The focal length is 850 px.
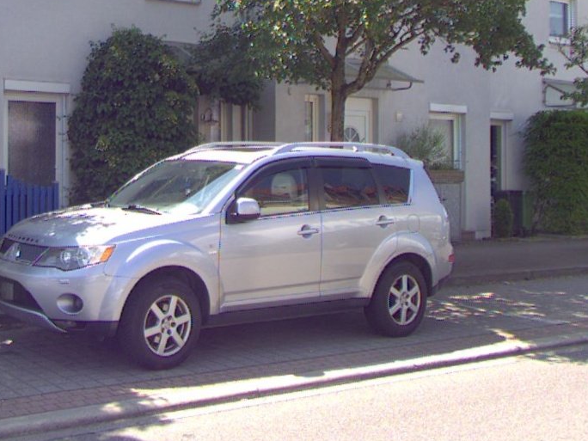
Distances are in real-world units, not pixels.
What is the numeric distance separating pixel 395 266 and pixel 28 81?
6313 mm

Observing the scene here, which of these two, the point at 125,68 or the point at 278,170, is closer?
the point at 278,170

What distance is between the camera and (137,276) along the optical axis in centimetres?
626

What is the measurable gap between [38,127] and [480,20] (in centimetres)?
618

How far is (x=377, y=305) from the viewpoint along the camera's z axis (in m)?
8.11

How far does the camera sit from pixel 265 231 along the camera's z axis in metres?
7.09

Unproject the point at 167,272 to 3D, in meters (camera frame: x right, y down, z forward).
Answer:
(-0.96, 0.39, 6.42)

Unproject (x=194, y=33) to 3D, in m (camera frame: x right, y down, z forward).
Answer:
(-1.31, -2.40, 11.28)

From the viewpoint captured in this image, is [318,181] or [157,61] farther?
[157,61]

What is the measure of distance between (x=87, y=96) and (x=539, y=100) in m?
12.1

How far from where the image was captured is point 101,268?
239 inches

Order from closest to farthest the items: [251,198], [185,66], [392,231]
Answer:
[251,198] → [392,231] → [185,66]

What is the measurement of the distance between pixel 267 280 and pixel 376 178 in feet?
5.40

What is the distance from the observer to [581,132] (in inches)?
740

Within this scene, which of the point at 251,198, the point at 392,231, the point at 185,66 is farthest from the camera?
the point at 185,66

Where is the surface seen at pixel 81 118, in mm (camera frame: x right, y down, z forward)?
(-3022, -1403, 11829)

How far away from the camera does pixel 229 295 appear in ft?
22.1

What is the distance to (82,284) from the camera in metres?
5.96

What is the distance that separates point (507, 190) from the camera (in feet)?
60.9

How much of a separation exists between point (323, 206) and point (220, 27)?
5.11 meters

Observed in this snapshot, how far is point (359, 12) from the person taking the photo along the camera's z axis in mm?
9118

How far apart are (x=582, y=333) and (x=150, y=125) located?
5757 mm

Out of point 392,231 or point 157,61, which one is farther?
point 157,61
